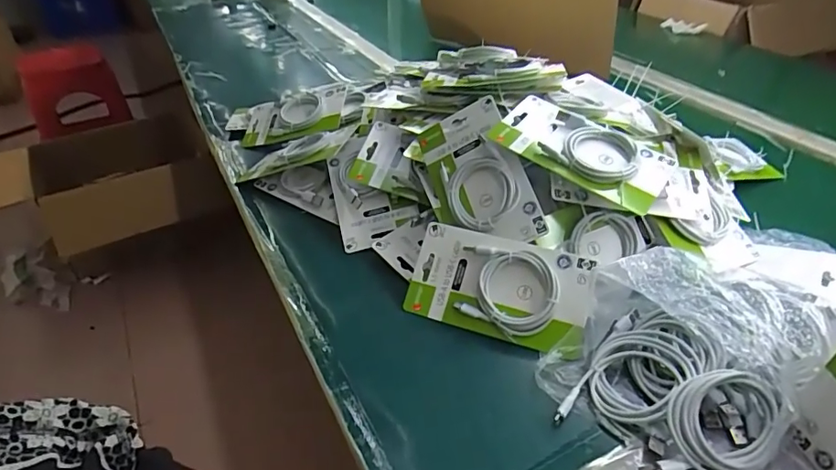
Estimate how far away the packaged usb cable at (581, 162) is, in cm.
54.7
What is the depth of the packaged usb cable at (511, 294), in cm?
51.9
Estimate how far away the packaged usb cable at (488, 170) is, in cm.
56.9
